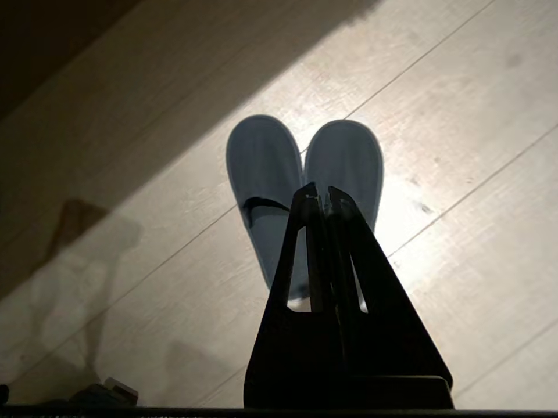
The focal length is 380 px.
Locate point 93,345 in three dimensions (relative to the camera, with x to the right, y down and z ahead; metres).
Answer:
(-0.289, 0.215, 0.595)

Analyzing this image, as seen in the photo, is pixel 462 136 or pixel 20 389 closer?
pixel 462 136

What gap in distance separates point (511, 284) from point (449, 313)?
0.302 feet

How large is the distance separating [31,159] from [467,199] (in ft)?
2.310

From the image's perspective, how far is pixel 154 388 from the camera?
1.865ft

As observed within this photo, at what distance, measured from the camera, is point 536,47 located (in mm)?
507

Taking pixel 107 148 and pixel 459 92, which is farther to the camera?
pixel 107 148

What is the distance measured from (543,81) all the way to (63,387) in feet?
2.778

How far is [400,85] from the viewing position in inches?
21.26

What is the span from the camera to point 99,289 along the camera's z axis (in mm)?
603

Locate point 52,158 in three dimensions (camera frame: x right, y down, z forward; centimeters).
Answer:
(-38.1, -8.5, 64.5)

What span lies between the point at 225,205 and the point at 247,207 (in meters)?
0.041

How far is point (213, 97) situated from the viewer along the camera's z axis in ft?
1.954

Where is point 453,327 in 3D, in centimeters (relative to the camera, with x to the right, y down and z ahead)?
(23.8, 16.2, 49.6)

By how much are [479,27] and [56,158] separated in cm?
69.8

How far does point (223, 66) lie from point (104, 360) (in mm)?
498

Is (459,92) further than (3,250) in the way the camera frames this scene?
No

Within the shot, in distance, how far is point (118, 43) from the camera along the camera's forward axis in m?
0.640

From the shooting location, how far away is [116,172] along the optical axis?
61.6 cm

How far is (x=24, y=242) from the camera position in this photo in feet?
2.096

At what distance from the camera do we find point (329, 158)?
0.526 m
